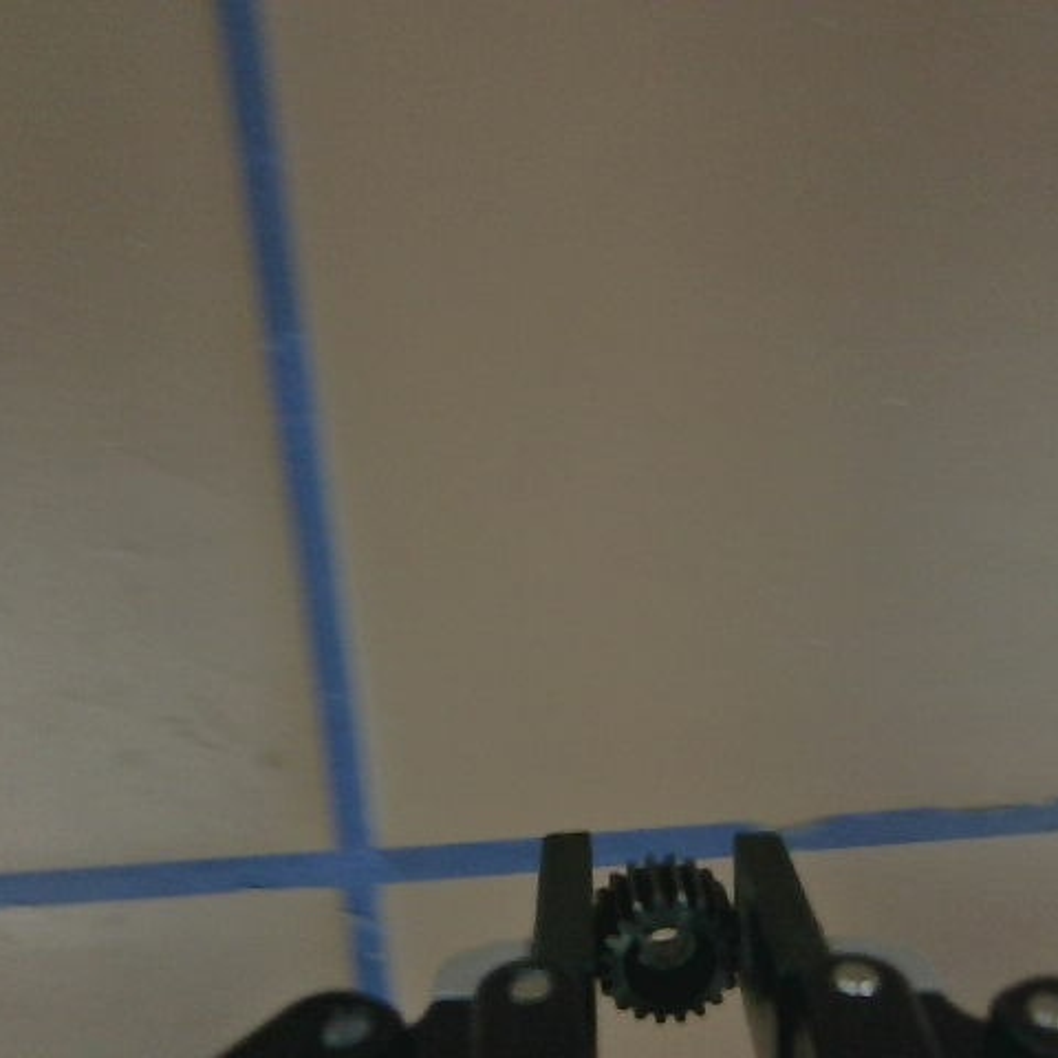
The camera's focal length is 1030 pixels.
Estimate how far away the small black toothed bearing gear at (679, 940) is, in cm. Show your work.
Actual size ≈ 1.7 cm
Edges: (598, 940), (735, 940)
Apparent size = 735 − 598 = 137 px
Depth = focal length × actual size / apparent size = 1030 × 1.7 / 137 = 12.8 cm
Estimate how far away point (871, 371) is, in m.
0.261
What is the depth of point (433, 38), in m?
0.242
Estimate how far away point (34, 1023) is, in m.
0.280
